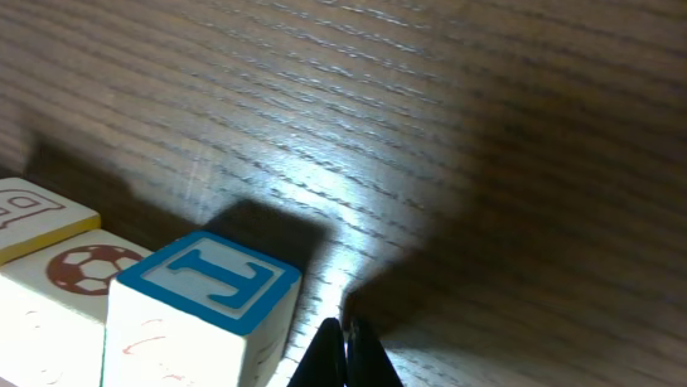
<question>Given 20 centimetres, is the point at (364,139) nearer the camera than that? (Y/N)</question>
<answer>Y</answer>
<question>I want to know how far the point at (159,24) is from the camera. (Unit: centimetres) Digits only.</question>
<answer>9.1</answer>
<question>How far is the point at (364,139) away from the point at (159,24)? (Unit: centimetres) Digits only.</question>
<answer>5.3</answer>
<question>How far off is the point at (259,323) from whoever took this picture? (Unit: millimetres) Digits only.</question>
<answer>77</answer>
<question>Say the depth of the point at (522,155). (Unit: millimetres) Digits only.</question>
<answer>78</answer>
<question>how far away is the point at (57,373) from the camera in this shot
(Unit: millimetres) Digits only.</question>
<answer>90</answer>
